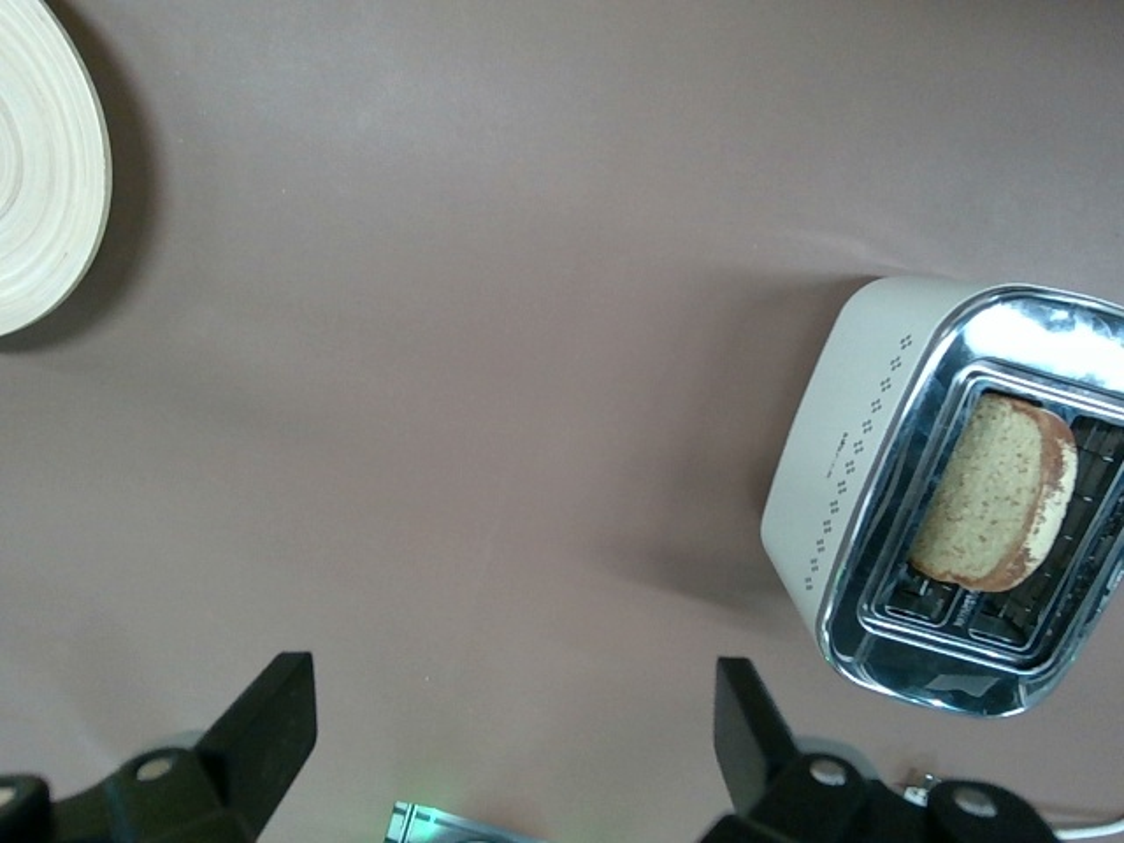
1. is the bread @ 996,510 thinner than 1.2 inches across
No
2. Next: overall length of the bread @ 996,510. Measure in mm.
102 millimeters
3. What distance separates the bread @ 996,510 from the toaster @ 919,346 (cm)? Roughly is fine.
10 centimeters
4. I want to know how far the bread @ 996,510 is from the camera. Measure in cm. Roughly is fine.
35 centimeters
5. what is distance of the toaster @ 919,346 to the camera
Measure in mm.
372 millimeters
